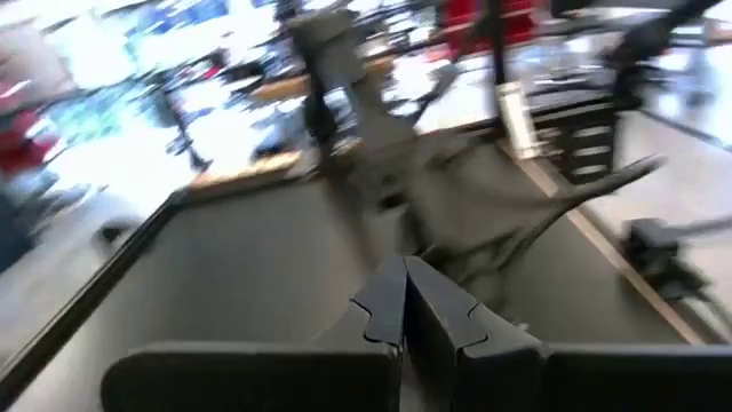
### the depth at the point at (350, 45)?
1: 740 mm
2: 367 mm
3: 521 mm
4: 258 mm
2

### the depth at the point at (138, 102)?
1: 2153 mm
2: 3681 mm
2

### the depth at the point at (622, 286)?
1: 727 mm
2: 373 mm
2

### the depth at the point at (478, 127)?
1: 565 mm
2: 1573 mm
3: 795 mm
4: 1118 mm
3

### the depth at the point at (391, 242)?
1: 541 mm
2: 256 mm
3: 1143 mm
1

